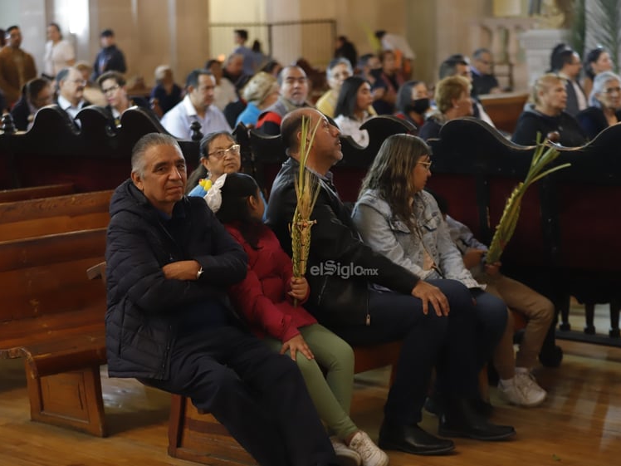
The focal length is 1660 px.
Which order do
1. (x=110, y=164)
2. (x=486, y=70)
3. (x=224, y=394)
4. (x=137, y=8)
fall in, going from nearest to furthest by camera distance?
(x=224, y=394) → (x=110, y=164) → (x=486, y=70) → (x=137, y=8)

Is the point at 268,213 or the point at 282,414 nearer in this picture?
the point at 282,414

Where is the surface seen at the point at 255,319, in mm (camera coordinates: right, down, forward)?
(-198, 309, 5955)

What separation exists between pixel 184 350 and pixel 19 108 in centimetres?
678

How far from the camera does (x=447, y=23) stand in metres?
26.5

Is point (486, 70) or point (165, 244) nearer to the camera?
point (165, 244)

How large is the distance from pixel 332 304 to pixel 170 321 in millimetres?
834

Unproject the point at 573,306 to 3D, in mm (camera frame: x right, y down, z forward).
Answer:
(1505, 418, 9524)

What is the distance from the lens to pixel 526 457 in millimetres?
6055

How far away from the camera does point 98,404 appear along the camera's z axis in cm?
666

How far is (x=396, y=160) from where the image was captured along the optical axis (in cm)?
655

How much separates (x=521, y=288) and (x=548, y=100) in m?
2.44

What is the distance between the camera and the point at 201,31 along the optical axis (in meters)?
24.4

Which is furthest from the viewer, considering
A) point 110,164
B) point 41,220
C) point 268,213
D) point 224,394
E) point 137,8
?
point 137,8

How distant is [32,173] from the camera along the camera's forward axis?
10406 millimetres

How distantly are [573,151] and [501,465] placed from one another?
1573 millimetres

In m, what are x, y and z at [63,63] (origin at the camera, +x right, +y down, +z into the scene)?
(-3.15, -2.16, 21.22)

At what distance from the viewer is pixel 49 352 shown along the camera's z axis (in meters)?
6.29

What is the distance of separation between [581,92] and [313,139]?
769 cm

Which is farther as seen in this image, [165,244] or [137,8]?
[137,8]

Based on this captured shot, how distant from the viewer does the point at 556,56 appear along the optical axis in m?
14.1

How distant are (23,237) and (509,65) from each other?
18141 millimetres

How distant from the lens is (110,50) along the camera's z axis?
21187mm
